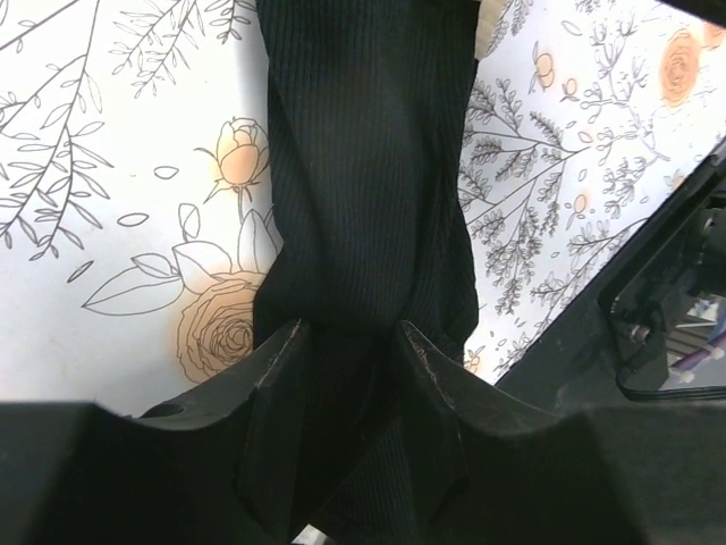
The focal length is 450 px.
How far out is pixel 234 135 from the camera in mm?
127

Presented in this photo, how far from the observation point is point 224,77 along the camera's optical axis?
12.2cm

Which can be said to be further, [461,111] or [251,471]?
[461,111]

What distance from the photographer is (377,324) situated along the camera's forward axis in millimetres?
143

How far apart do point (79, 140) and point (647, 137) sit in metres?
0.257

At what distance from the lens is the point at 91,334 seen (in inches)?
4.74

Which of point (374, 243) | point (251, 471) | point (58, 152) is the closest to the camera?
point (251, 471)

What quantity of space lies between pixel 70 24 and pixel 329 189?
0.072 metres

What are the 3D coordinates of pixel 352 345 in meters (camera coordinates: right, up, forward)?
(-0.001, -0.023, 0.147)

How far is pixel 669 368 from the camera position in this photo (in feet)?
1.021

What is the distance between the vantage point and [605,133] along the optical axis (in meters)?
0.213

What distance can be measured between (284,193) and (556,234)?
14.3 centimetres

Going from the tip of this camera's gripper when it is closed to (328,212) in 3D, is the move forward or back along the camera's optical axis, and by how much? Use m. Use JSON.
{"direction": "back", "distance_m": 0.022}

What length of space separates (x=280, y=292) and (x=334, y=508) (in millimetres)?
86

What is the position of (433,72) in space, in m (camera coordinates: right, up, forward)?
(0.025, 0.064, 0.138)

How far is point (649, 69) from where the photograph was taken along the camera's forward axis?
219 mm

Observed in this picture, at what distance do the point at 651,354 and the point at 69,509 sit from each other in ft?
1.087

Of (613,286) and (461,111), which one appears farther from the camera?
(613,286)

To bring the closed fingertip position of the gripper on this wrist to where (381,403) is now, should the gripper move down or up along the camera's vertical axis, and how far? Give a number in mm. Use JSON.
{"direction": "down", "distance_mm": 26}

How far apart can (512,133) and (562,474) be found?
171mm

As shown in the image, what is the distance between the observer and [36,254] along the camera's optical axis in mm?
110

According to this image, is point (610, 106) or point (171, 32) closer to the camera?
point (171, 32)

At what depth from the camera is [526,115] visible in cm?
18.4

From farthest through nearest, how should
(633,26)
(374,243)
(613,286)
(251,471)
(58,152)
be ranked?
1. (613,286)
2. (633,26)
3. (374,243)
4. (58,152)
5. (251,471)

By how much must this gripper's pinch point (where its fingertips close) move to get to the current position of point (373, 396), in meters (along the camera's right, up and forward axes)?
(0.008, -0.024, 0.006)

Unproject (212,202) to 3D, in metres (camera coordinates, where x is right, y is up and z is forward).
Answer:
(-0.041, 0.021, 0.128)

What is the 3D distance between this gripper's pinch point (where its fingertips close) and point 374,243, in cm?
3.2
